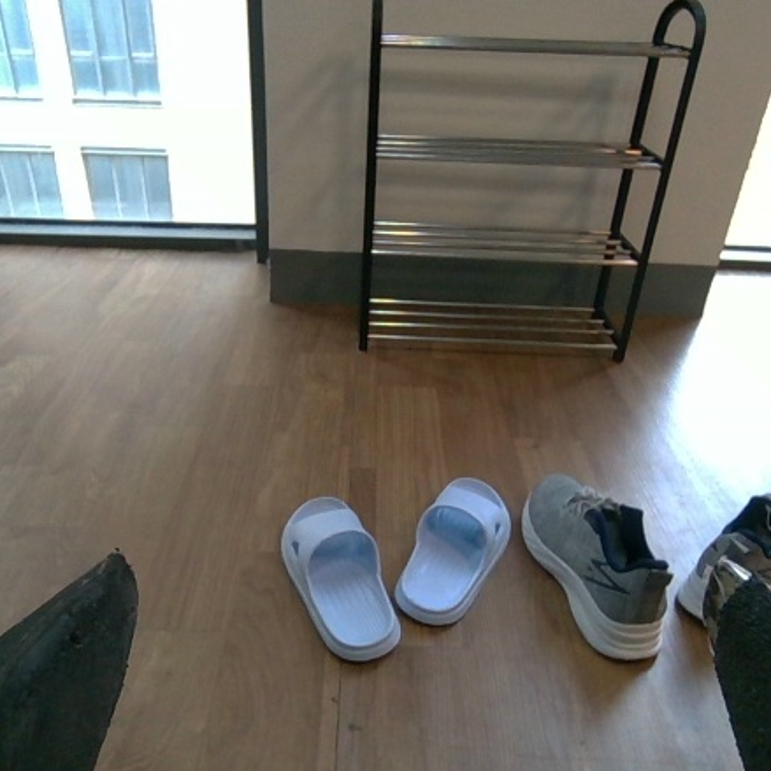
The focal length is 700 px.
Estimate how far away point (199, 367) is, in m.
1.219
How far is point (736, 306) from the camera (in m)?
1.502
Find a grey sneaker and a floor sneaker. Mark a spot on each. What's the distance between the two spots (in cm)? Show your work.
Grey sneaker: pixel (583, 536), depth ≈ 77.4 cm
Floor sneaker: pixel (770, 540), depth ≈ 77.5 cm
Offset in the image plane ≈ 21.0 cm
Depth offset = 77.5 - 77.4 = 0.1 cm
Total distance = sqrt(offset in the image plane^2 + depth offset^2) = sqrt(21.0^2 + 0.1^2) = 21.0 cm
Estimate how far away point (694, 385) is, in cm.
120.1
